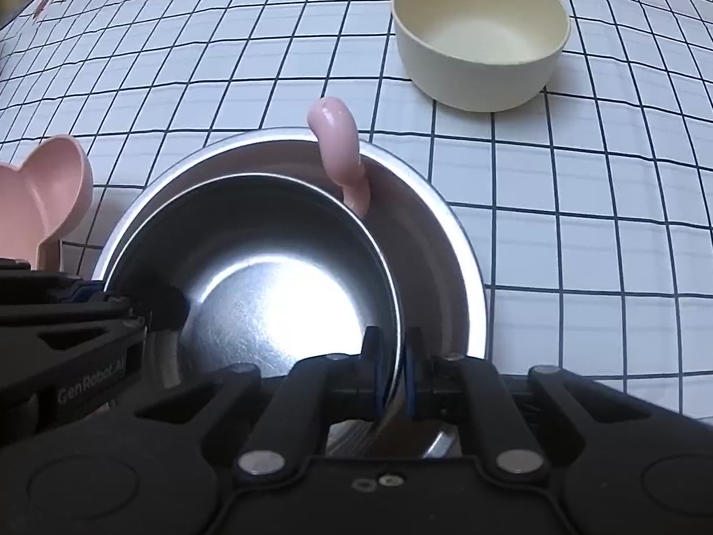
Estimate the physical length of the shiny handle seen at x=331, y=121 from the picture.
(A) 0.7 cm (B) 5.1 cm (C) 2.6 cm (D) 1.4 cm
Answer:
(B)
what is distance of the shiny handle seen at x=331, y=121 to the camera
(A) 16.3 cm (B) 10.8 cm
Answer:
(A)
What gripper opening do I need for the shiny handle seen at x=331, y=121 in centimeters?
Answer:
1.4 cm.
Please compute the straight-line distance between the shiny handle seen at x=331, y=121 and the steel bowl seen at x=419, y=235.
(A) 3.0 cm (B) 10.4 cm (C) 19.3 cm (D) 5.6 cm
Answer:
(D)
